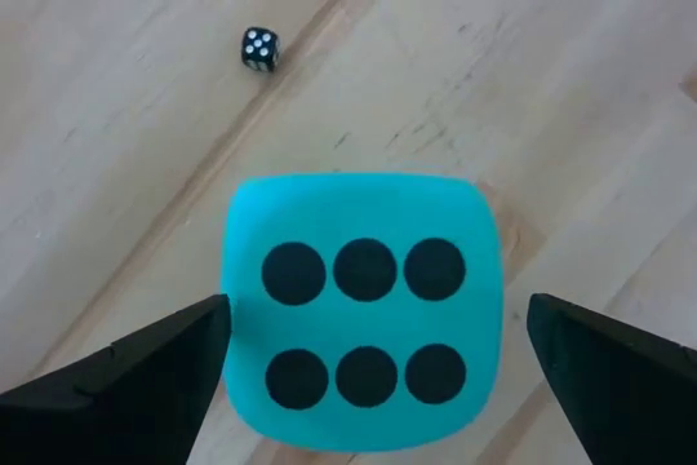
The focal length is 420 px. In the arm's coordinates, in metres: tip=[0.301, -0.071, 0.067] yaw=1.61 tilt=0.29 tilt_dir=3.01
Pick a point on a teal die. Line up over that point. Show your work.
Teal die: pixel (362, 252)
Going straight down, the gripper lands at: (382, 308)
Gap right in the picture ≈ -0.005 m
Gap up in the picture ≈ 0.014 m
Picture right, in the arm's axes = (cos(yaw), sin(yaw)) = (cos(1.61), sin(1.61)) = (-0.039, 0.999)
Picture up, in the arm's axes = (-sin(yaw), cos(yaw)) = (-0.999, -0.039)
Move = gap right * picture right + gap up * picture up = -0.005 * (-0.039, 0.999) + 0.014 * (-0.999, -0.039) = (-0.014, -0.006) m
Goal = tip + move = (0.301, -0.071) + (-0.014, -0.006) = (0.287, -0.077) m
Length of the move = sqrt((-0.014)^2 + (-0.006)^2) = 0.015 m
Lined up before moving (within 0.02 m)? 0.015 < 0.02, so yes
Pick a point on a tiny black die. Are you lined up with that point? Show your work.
Tiny black die: pixel (261, 43)
Going straight down, the gripper lands at: (382, 308)
Gap right in the picture ≈ -0.040 m
Gap up in the picture ≈ 0.094 m
Picture right, in the arm's axes = (cos(yaw), sin(yaw)) = (cos(1.61), sin(1.61)) = (-0.039, 0.999)
Picture up, in the arm's axes = (-sin(yaw), cos(yaw)) = (-0.999, -0.039)
Move = gap right * picture right + gap up * picture up = -0.040 * (-0.039, 0.999) + 0.094 * (-0.999, -0.039) = (-0.092, -0.044) m
Goal = tip + move = (0.301, -0.071) + (-0.092, -0.044) = (0.209, -0.115) m
Length of the move = sqrt((-0.092)^2 + (-0.044)^2) = 0.102 m
Lined up (within 0.02 m)? 0.102 >= 0.02, so no
